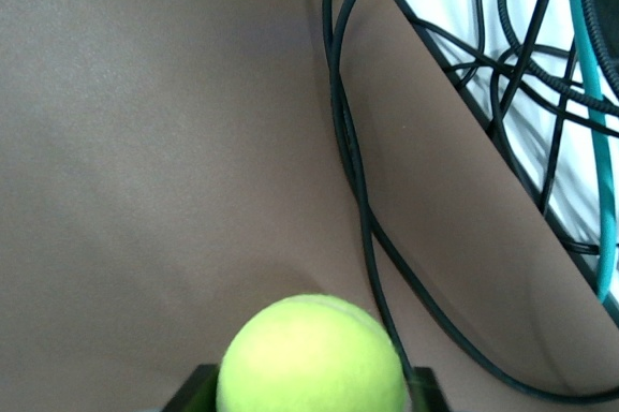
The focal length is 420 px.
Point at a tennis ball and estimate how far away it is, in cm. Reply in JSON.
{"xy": [311, 388], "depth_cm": 13.3}
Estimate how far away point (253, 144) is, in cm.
18.5
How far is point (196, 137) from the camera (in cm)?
17.8
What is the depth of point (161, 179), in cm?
17.2
